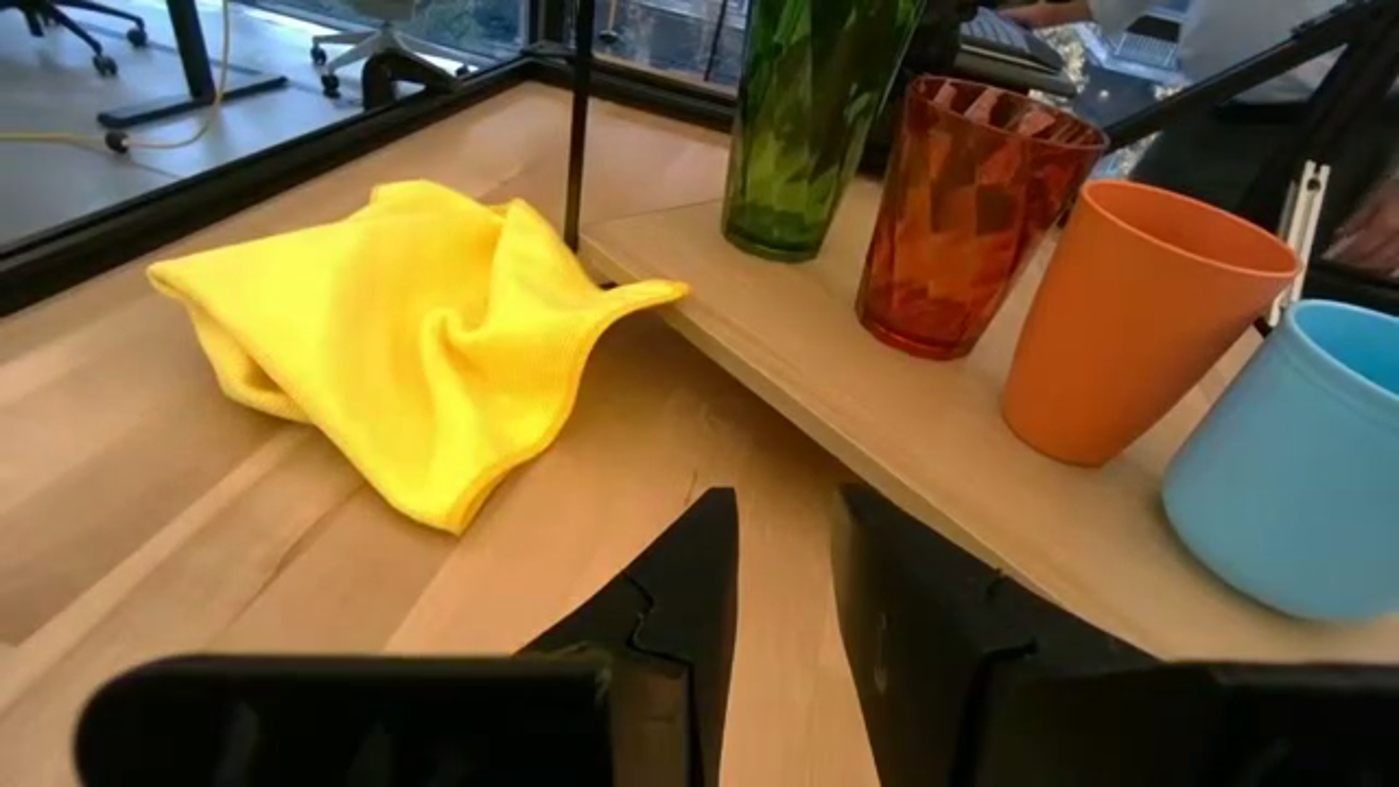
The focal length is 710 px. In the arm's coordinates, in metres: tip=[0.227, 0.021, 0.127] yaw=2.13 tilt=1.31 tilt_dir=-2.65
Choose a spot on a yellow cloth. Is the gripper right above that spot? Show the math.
Yellow cloth: at (401, 324)
Going straight down, the gripper lands: below the picture
Offset right in the picture ≈ -0.121 m
Offset up in the picture ≈ 0.187 m
Picture right, in the arm's axes = (cos(yaw), sin(yaw)) = (cos(2.13), sin(2.13)) = (-0.531, 0.848)
Picture up, in the arm's axes = (-sin(yaw), cos(yaw)) = (-0.848, -0.531)
Move = offset right × picture right + offset up × picture up = -0.121 × (-0.531, 0.848) + 0.187 × (-0.848, -0.531) = (-0.094, -0.202) m
Goal = tip + move = (0.227, 0.021) + (-0.094, -0.202) = (0.133, -0.181) m
Length of the move = √((-0.094)² + (-0.202)²) = 0.223 m
Lined up (within 0.02 m)? 0.223 ≥ 0.02, so no
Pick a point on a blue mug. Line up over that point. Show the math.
Blue mug: at (1279, 495)
Going straight down, the gripper lands: below the picture
Offset right in the picture ≈ 0.187 m
Offset up in the picture ≈ 0.087 m
Picture right, in the arm's axes = (cos(yaw), sin(yaw)) = (cos(2.13), sin(2.13)) = (-0.531, 0.848)
Picture up, in the arm's axes = (-sin(yaw), cos(yaw)) = (-0.848, -0.531)
Move = offset right × picture right + offset up × picture up = 0.187 × (-0.531, 0.848) + 0.087 × (-0.848, -0.531) = (-0.173, 0.112) m
Goal = tip + move = (0.227, 0.021) + (-0.173, 0.112) = (0.054, 0.133) m
Length of the move = √((-0.173)² + 0.112²) = 0.206 m
Lined up before moving (within 0.02 m)? 0.206 ≥ 0.02, so no
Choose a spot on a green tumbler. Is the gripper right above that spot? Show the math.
Green tumbler: at (823, 51)
Going straight down, the gripper lands: below the picture
Offset right in the picture ≈ 0.039 m
Offset up in the picture ≈ 0.282 m
Picture right, in the arm's axes = (cos(yaw), sin(yaw)) = (cos(2.13), sin(2.13)) = (-0.531, 0.848)
Picture up, in the arm's axes = (-sin(yaw), cos(yaw)) = (-0.848, -0.531)
Move = offset right × picture right + offset up × picture up = 0.039 × (-0.531, 0.848) + 0.282 × (-0.848, -0.531) = (-0.260, -0.117) m
Goal = tip + move = (0.227, 0.021) + (-0.260, -0.117) = (-0.033, -0.096) m
Length of the move = √((-0.260)² + (-0.117)²) = 0.285 m
Lined up (within 0.02 m)? 0.285 ≥ 0.02, so no
